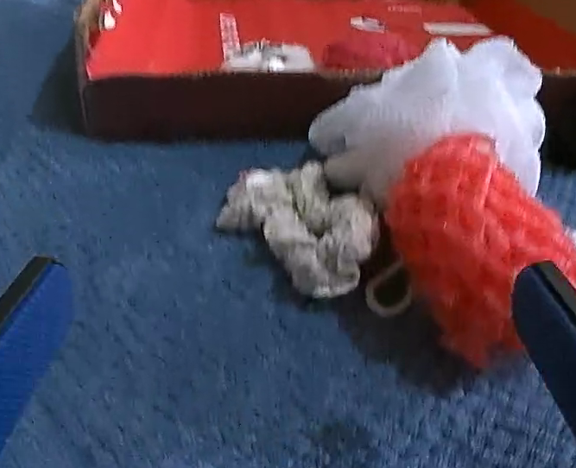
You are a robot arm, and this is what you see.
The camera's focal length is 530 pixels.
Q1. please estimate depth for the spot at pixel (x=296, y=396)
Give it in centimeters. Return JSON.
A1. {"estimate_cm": 16.0}

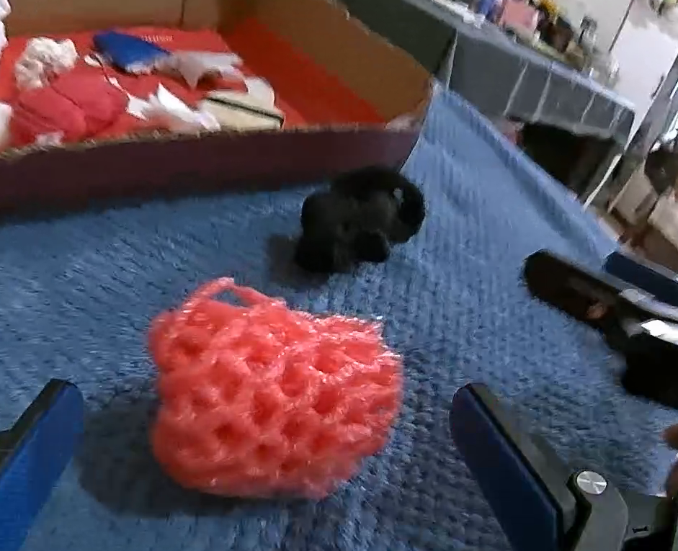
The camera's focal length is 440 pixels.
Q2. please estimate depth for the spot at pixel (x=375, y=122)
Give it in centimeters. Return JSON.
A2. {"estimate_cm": 27.7}

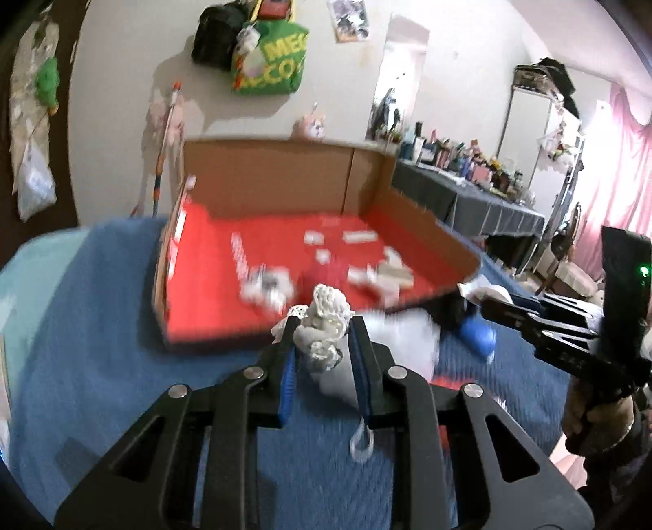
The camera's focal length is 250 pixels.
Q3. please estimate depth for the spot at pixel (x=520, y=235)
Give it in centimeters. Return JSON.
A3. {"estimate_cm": 126.6}

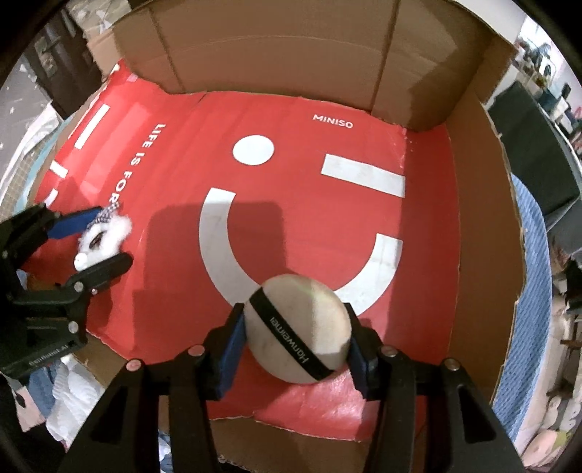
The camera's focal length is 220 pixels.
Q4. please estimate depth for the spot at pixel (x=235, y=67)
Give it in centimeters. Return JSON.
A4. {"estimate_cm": 15.2}

